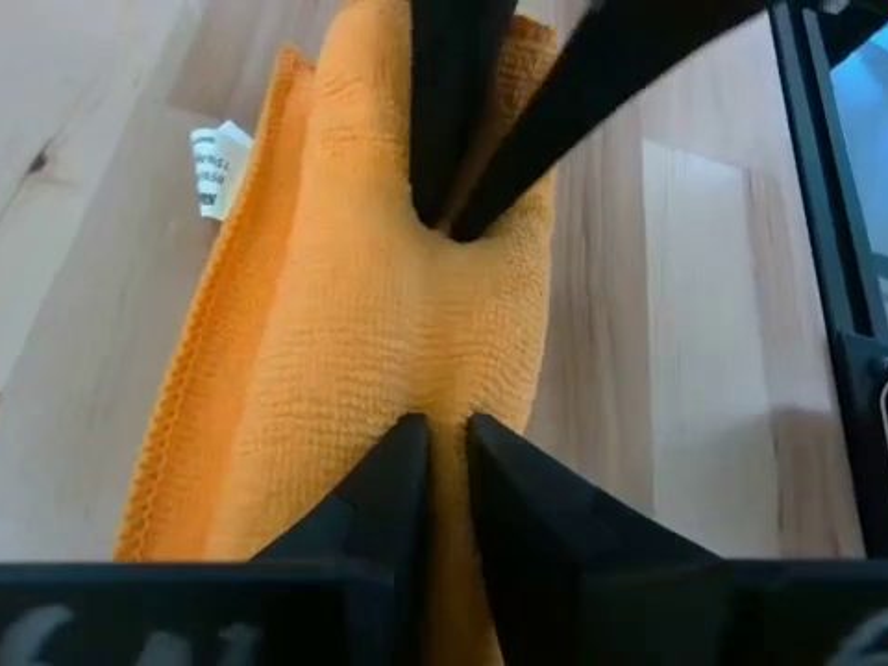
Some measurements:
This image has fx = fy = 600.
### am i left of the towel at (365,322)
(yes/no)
no

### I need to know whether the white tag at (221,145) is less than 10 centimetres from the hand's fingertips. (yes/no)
yes

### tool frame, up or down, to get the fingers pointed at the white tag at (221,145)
up

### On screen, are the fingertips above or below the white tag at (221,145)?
below

